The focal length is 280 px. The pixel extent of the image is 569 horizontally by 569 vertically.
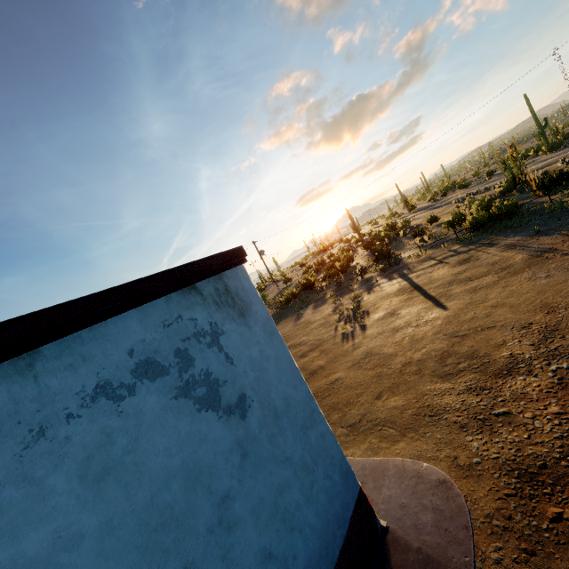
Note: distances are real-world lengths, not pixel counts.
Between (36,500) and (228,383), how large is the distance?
1822 millimetres

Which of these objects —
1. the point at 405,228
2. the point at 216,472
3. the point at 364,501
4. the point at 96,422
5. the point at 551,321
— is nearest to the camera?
the point at 96,422

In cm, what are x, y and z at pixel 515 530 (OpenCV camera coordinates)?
(304, 324, 375)

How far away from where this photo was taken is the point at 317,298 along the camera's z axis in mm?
27766

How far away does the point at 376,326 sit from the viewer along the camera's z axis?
13.3 meters

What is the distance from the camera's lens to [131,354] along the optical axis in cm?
274

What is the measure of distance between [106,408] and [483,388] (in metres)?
7.30

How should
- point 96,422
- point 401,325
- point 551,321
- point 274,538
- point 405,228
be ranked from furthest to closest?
point 405,228
point 401,325
point 551,321
point 274,538
point 96,422

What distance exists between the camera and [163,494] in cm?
253

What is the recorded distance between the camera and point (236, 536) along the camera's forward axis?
9.39ft

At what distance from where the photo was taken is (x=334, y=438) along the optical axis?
4508 mm

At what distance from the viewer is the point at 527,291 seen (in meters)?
9.46

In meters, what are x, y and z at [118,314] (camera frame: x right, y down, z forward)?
(-1.59, 0.29, 2.73)

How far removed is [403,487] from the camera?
507 centimetres

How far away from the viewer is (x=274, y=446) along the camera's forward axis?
3596 mm

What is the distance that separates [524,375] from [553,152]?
6025 cm

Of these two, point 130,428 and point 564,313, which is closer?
point 130,428

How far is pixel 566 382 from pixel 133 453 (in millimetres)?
7363

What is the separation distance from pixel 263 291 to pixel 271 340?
70.1 m

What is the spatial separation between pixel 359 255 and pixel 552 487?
137 feet

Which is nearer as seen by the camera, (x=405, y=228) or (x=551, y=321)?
(x=551, y=321)

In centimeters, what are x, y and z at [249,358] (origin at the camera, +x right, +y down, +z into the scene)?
(-47, 99, 380)

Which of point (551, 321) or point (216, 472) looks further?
point (551, 321)
